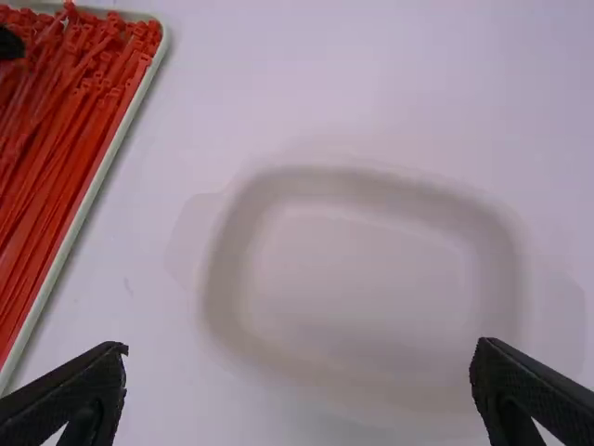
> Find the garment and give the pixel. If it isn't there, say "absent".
absent
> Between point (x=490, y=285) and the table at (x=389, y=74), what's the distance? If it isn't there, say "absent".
18.6 cm
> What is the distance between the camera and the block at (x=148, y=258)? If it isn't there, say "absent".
absent
